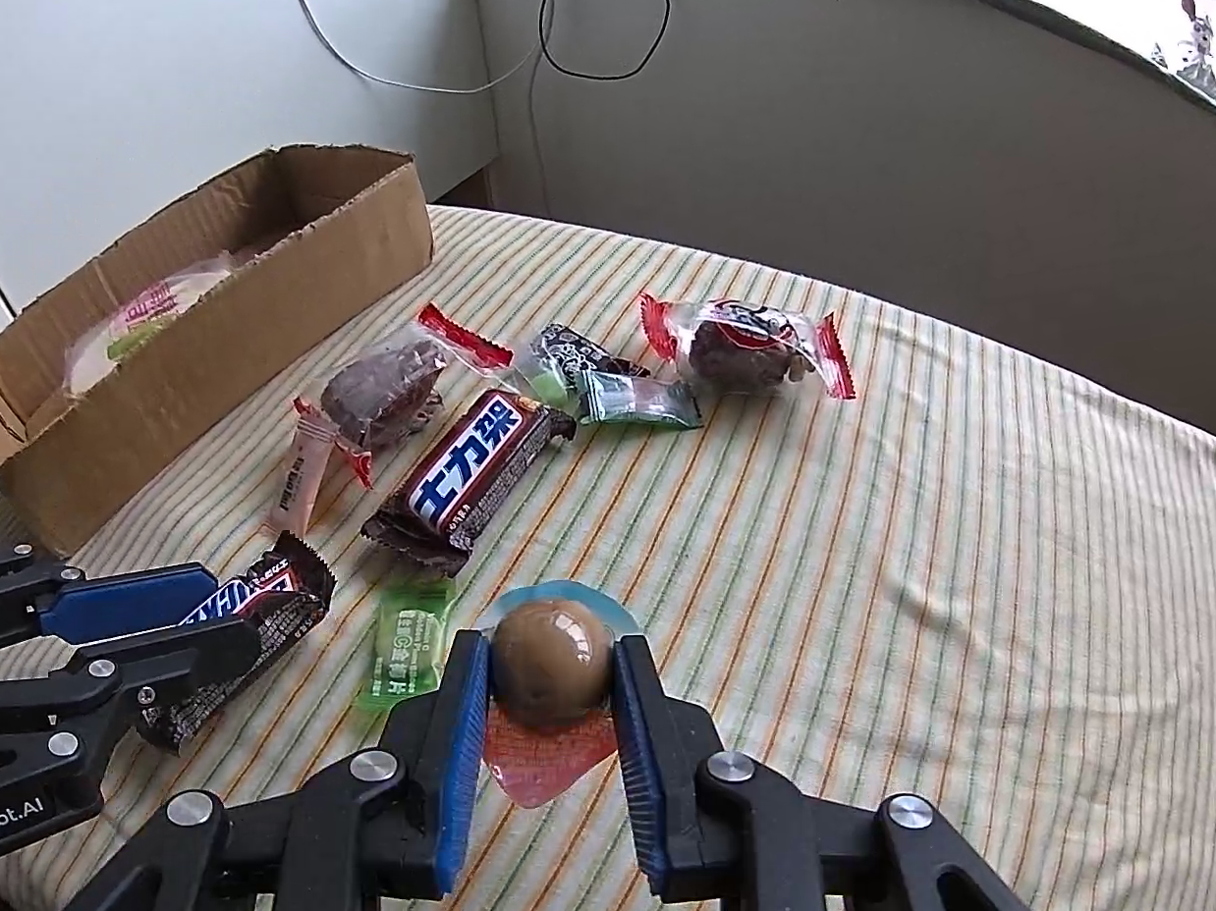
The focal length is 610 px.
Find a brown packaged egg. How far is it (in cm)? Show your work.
Location: (547, 647)
Opposite edges: (551, 599), (551, 728)
Apparent span = 728 - 599 = 129 px
Real span: about 2.6 cm
Distance = focal length * real span / apparent span = 610 * 2.6 / 129 = 12.3 cm
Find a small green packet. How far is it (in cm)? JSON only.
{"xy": [411, 616], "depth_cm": 17.9}
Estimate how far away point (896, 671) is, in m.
0.156
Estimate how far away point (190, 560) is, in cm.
20.3
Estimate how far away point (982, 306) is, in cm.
52.1
